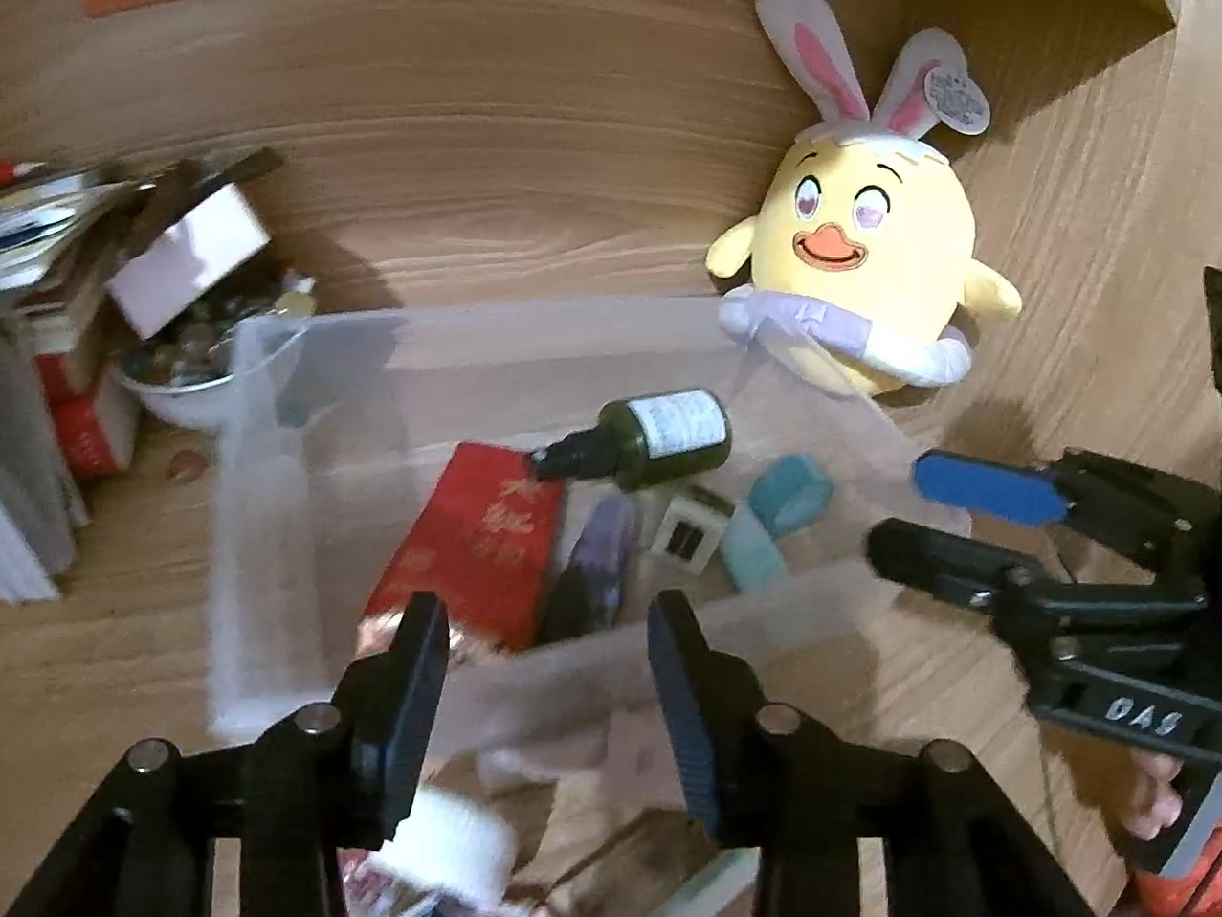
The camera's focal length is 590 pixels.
To place the yellow plush chick at the red packet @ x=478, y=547, the robot would have to move it horizontally to the left in the image.
Horizontal move in the image needed to bring the yellow plush chick to the dark green dropper bottle: left.
the on-screen vertical direction for getting the yellow plush chick to the dark green dropper bottle is down
In image terms, the vertical direction the yellow plush chick must move to reach the red packet is down.
